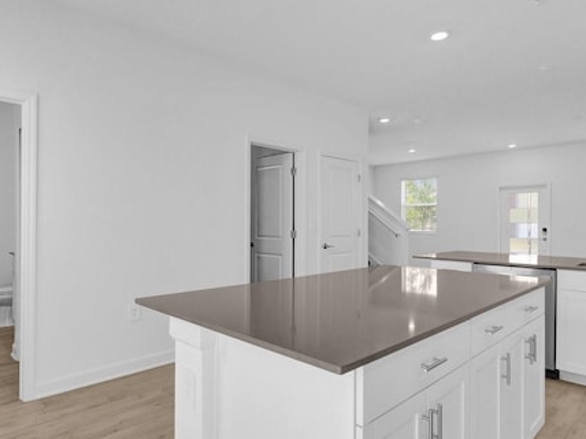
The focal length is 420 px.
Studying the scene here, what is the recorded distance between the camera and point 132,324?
3209 mm

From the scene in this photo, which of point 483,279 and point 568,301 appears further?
point 568,301

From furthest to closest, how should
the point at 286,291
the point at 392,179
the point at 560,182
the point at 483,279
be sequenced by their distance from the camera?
1. the point at 392,179
2. the point at 560,182
3. the point at 483,279
4. the point at 286,291

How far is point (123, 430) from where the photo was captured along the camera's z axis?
230 cm

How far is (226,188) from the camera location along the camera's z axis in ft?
12.6

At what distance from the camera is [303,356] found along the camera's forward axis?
38.8 inches

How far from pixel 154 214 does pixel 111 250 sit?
1.44 feet

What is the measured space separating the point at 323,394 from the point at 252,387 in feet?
0.95

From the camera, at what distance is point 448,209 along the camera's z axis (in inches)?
374

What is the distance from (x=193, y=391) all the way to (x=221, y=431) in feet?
0.52

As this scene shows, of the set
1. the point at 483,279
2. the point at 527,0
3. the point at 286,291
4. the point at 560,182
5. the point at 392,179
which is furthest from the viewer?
the point at 392,179

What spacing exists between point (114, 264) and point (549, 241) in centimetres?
794

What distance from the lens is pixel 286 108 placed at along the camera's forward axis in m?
4.41

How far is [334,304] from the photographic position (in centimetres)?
156

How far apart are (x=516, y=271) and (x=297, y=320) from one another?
261cm

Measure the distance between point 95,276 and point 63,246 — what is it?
1.02ft

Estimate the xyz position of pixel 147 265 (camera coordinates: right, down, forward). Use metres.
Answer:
(-1.15, 0.37, 3.29)

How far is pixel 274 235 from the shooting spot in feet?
15.6

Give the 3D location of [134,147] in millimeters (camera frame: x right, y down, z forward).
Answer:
(-1221, -559, 3215)

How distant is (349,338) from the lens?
1108mm

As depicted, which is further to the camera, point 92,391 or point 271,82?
point 271,82

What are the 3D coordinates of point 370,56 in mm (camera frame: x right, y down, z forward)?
(692, -1459, 3768)

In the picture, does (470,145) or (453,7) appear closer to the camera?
(453,7)
